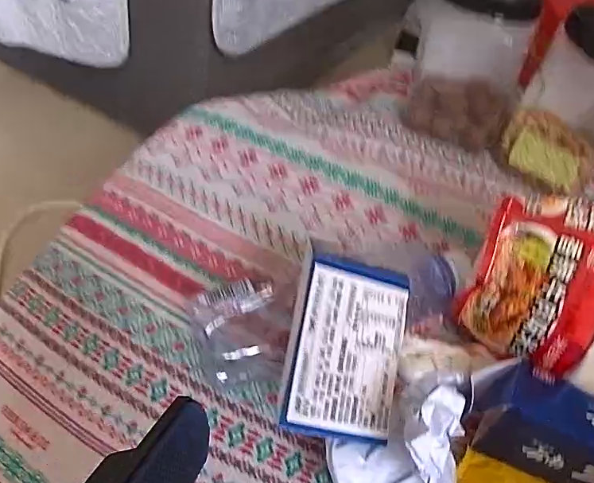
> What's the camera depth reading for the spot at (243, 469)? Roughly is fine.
25 centimetres
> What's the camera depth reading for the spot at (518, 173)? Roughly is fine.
41 centimetres
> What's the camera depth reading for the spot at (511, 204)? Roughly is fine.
27 centimetres
